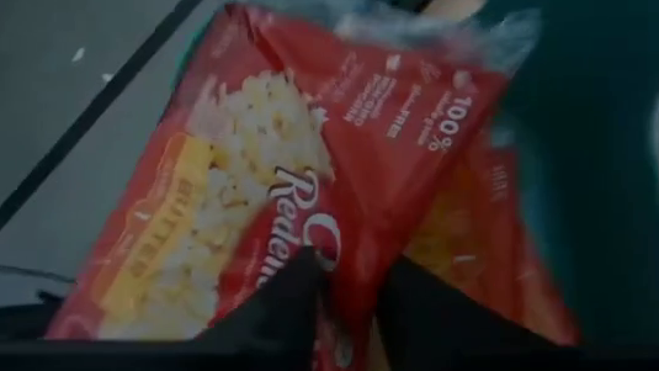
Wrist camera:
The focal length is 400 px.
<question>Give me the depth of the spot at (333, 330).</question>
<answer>Along the camera's viewing axis, the spot at (333, 330) is 4 in out.</answer>
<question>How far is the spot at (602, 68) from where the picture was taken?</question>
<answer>In camera coordinates, the spot at (602, 68) has a depth of 6 in.</answer>
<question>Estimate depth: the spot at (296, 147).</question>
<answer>The spot at (296, 147) sits 5 in from the camera.</answer>
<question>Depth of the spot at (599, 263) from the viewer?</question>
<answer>The spot at (599, 263) is at a depth of 7 in.</answer>
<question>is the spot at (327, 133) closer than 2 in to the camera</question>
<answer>no</answer>
